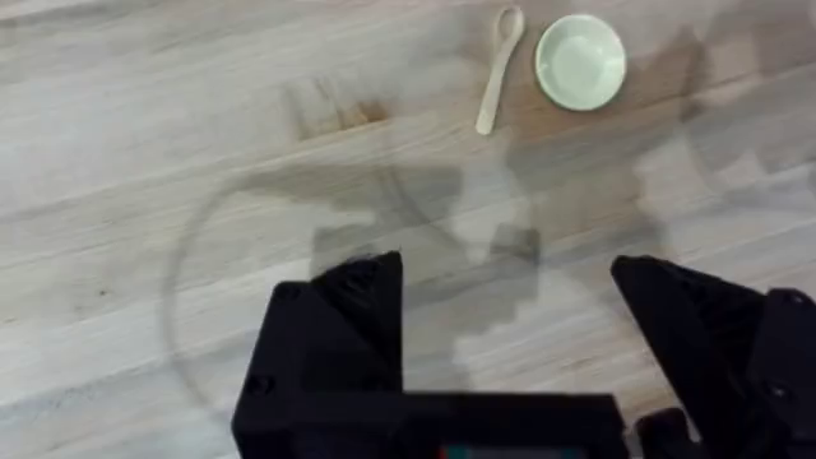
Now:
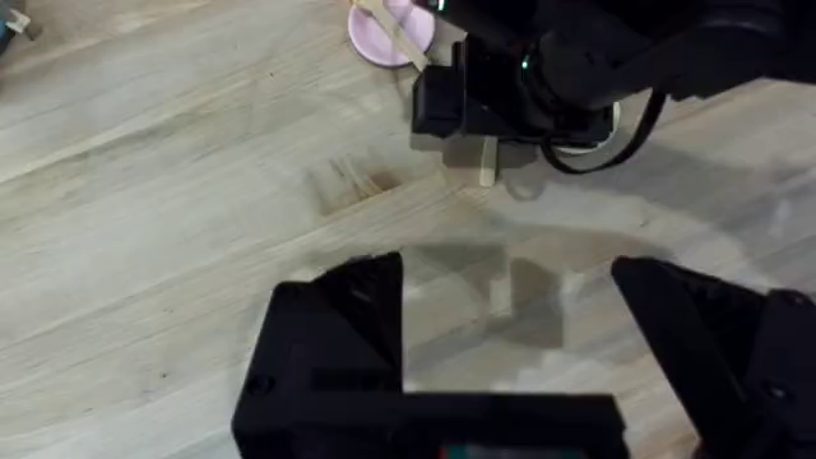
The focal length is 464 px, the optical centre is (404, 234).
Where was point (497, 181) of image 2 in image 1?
[495, 130]
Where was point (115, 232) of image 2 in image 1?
[50, 124]
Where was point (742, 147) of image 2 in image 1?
[745, 130]
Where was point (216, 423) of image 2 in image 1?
[157, 350]
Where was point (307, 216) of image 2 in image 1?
[282, 137]
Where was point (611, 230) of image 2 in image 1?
[601, 198]
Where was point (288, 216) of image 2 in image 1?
[260, 134]
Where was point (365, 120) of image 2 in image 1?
[359, 36]
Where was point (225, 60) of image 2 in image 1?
out of view
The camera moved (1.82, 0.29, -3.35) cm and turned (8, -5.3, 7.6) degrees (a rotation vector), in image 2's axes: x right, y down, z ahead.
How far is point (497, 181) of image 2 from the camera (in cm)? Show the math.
Same point in image 1: (495, 130)
Lens distortion: small
Without the rotation = (495, 130) rotated by (-8, 5.3, -7.6) degrees = (527, 181)
Disparity in x = 527 - 497 = 30 px
Pixels from centre = 527 - 404 = 123 px
Depth = (focal length * move right - pixels from centre * move ahead) / disparity = (464 * 1.82 - 123 * (-3.35)) / 30 = (844.48 - (-412.05)) / 30 = 1256.53 / 30 = 41.9 cm
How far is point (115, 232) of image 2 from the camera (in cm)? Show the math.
Same point in image 1: (50, 124)
Lens distortion: small
Without the rotation = (50, 124) rotated by (-8, 5.3, -7.6) degrees = (112, 236)
Disparity in y = 236 - 232 = 4 px, too small to triangulate
Depth by eye ~ 40.9 cm
